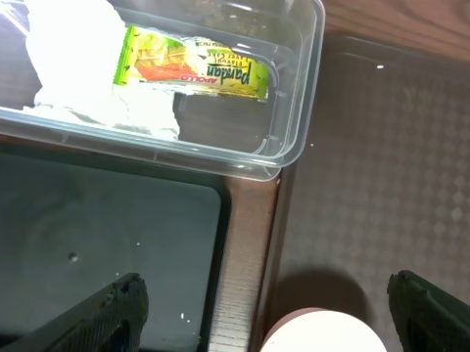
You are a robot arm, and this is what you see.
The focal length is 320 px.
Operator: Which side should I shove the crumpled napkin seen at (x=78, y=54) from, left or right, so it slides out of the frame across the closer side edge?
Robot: right
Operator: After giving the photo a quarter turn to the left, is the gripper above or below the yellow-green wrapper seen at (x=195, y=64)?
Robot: above
